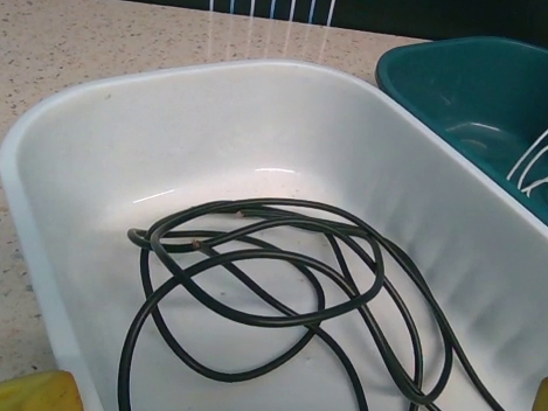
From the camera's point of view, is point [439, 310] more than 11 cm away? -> yep
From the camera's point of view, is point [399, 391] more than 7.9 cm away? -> yep
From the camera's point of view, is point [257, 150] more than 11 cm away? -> yep
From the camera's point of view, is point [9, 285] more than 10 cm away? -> yep
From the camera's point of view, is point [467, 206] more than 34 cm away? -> nope
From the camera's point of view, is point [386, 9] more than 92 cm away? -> nope
